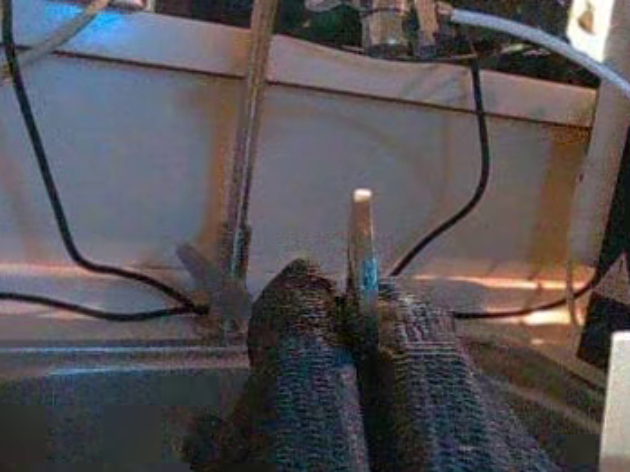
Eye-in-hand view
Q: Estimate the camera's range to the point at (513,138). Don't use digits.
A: seventy centimetres
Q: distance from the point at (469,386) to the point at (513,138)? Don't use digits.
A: sixty-six centimetres
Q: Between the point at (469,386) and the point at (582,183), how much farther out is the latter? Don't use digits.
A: fifty-five centimetres
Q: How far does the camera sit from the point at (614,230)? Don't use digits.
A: sixty centimetres
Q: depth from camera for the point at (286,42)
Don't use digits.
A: fifty-six centimetres
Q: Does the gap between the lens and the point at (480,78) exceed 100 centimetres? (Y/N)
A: N
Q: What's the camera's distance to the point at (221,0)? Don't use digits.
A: sixty-four centimetres
